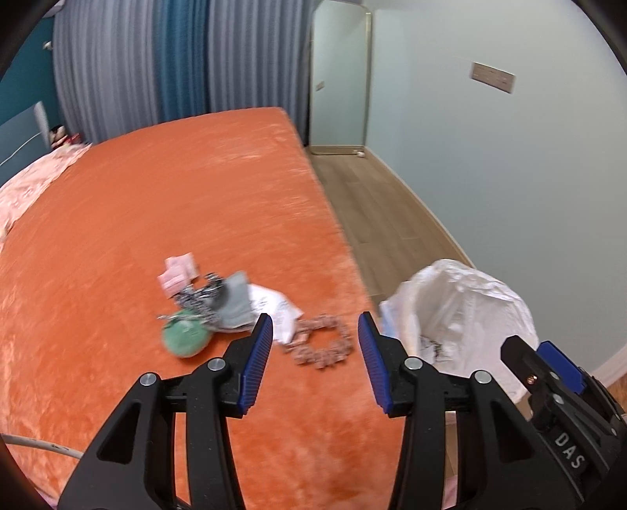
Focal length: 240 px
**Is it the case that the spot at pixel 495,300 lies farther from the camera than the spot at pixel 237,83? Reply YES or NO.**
NO

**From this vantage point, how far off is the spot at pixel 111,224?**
42.9 cm

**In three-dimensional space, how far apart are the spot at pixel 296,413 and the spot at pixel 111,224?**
57.0 cm

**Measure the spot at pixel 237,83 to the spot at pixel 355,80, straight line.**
93.3 cm

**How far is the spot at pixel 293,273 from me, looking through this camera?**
35.7 cm

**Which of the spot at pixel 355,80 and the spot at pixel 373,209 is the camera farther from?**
the spot at pixel 355,80

